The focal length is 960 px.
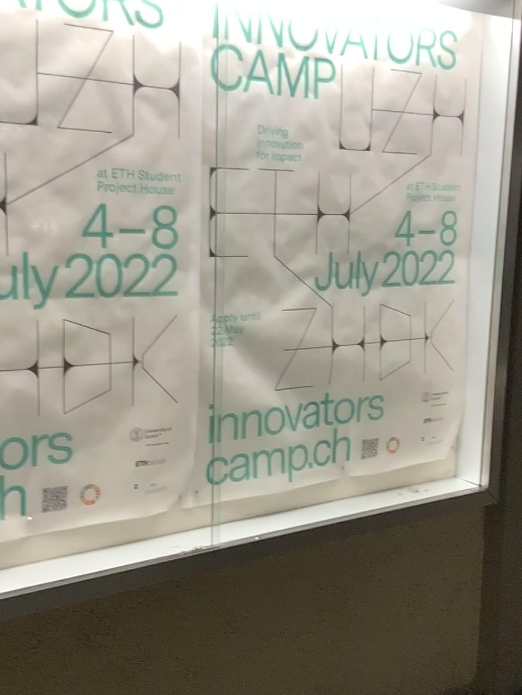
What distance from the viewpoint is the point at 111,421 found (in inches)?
84.1

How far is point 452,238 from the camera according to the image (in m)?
2.65

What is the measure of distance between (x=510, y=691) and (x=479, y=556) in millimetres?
501

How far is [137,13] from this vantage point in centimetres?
204

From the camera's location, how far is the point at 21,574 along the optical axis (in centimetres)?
200

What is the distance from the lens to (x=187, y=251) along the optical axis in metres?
2.18

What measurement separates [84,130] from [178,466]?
0.80 m

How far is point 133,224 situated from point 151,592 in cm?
88

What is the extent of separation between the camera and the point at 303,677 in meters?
2.62

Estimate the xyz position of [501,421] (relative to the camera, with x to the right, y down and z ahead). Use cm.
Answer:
(72, 22, 285)

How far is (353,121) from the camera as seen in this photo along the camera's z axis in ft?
7.88

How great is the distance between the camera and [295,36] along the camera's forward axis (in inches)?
89.3

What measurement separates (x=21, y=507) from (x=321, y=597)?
952 millimetres

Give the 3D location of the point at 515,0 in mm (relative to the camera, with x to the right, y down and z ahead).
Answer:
(667, -911, 2518)

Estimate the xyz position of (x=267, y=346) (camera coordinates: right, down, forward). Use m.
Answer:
(0.02, 0.00, 2.35)

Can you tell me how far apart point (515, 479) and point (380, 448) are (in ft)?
1.89

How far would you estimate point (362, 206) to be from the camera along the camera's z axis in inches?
96.7
